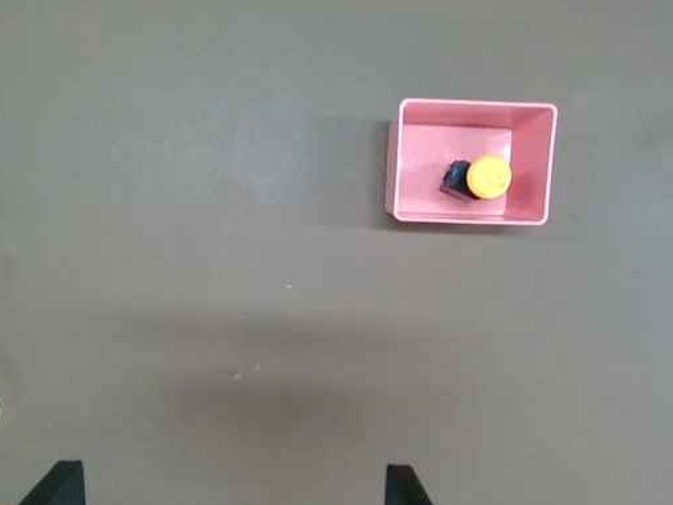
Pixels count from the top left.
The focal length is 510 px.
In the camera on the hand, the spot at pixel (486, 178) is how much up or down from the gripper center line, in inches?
up: 4.9 inches

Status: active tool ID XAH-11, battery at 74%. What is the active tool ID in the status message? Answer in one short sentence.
The active tool ID is XAH-11.

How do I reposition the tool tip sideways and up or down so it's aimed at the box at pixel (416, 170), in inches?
right: 6.4 inches / up: 5.6 inches

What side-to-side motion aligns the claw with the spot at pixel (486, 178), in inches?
right: 8.0 inches

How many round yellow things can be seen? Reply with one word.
One

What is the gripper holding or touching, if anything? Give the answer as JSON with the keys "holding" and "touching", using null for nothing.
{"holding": null, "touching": null}

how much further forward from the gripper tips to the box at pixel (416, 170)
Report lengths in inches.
15.2 inches

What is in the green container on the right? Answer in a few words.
The container is pink, not green; it holds a yellow-topped dark object.

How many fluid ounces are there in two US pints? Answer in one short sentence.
There are 32 US fluid ounces in two US pints.

